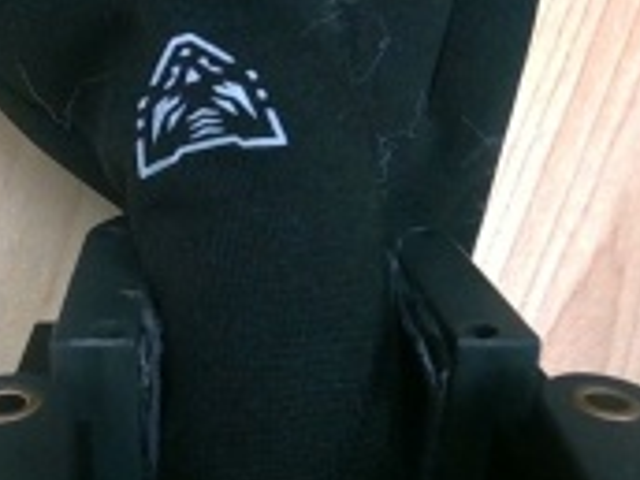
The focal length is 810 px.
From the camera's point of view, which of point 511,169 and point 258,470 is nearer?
point 258,470

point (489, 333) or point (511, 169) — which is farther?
point (511, 169)

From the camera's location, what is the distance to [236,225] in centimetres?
8.6

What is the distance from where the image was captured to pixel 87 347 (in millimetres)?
74

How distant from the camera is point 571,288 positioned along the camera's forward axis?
0.467ft

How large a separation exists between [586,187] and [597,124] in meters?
0.013

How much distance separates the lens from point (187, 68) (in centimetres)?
9.1

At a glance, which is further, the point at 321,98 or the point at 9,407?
the point at 321,98

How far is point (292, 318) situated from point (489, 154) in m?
0.050

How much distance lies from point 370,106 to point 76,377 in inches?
1.97

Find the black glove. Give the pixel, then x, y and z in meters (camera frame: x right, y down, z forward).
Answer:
(240, 16), at (-0.010, -0.026, 0.095)

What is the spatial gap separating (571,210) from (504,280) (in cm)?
2.0

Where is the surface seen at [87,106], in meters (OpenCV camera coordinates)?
(-0.028, -0.016, 0.095)

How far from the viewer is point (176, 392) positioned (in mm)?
83

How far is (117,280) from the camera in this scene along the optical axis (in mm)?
86

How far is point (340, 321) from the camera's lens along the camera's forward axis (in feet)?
0.281

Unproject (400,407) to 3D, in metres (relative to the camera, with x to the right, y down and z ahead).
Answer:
(0.008, 0.018, 0.088)

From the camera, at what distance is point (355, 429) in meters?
0.084
